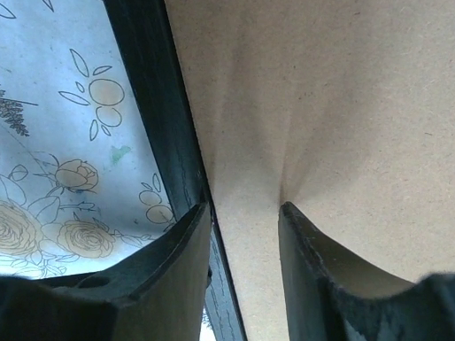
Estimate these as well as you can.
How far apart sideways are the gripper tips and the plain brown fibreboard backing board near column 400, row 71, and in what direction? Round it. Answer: That's 0.05m right.
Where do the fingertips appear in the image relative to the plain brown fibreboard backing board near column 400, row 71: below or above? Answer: The fingertips appear below the plain brown fibreboard backing board near column 400, row 71 in the image.
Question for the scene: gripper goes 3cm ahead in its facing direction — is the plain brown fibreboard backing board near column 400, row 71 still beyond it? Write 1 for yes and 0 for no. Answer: 0
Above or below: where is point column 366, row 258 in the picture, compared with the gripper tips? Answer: In the picture, point column 366, row 258 is below the gripper tips.
